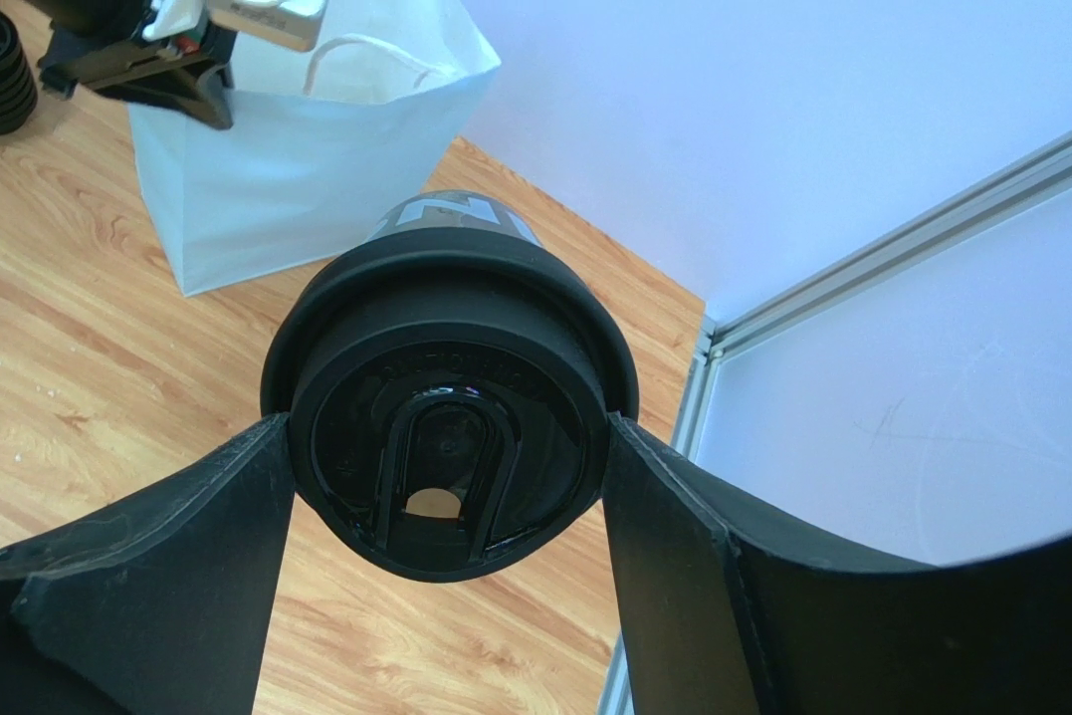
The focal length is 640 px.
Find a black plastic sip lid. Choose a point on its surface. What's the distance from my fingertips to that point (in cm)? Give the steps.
Where the fingertips would meet: pixel (441, 428), depth ≈ 14.9 cm
Black plastic sip lid: pixel (449, 374), depth ≈ 13.7 cm
Forward = object depth − fingertip depth = 13.7 − 14.9 = -1.2 cm
Right of the fingertips ≈ 0.2 cm
Down from the fingertips ≈ -1.3 cm
Total distance = √(forward² + right² + down²) = √((-1.2)² + 0.2² + (-1.3)²) = 1.8 cm
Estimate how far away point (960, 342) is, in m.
0.532
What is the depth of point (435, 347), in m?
0.133
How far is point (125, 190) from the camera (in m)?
0.589
